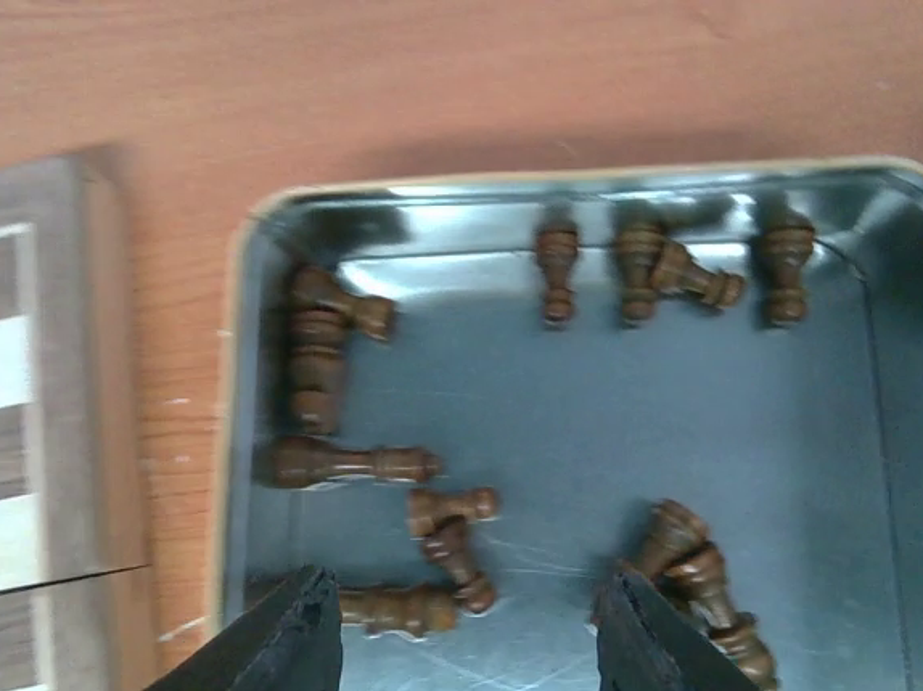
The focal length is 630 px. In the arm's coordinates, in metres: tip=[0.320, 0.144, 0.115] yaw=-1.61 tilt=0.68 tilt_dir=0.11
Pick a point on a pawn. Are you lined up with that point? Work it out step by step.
Pawn: at (447, 547)
Going straight down, the gripper lands at: (519, 549)
Error right in the picture ~ -0.020 m
Error up in the picture ~ 0.001 m
Picture right, in the arm's axes = (cos(yaw), sin(yaw)) = (cos(-1.61), sin(-1.61)) = (-0.039, -0.999)
Picture up, in the arm's axes = (-sin(yaw), cos(yaw)) = (0.999, -0.039)
Move = error right * picture right + error up * picture up = -0.020 * (-0.039, -0.999) + 0.001 * (0.999, -0.039) = (0.002, 0.020) m
Goal = tip + move = (0.320, 0.144) + (0.002, 0.020) = (0.322, 0.164) m
Distance to move = sqrt(0.002**2 + 0.020**2) = 0.02010 m
Lined up (within 0.02 m)? 0.02010 >= 0.02, so no
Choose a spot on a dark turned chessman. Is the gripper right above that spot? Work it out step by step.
Dark turned chessman: at (304, 462)
Going straight down, the gripper lands at: (519, 549)
Error right in the picture ~ -0.063 m
Error up in the picture ~ 0.027 m
Picture right, in the arm's axes = (cos(yaw), sin(yaw)) = (cos(-1.61), sin(-1.61)) = (-0.039, -0.999)
Picture up, in the arm's axes = (-sin(yaw), cos(yaw)) = (0.999, -0.039)
Move = error right * picture right + error up * picture up = -0.063 * (-0.039, -0.999) + 0.027 * (0.999, -0.039) = (0.029, 0.062) m
Goal = tip + move = (0.320, 0.144) + (0.029, 0.062) = (0.349, 0.206) m
Distance to move = sqrt(0.029**2 + 0.062**2) = 0.068 m
Lined up (within 0.02 m)? 0.068 >= 0.02, so no
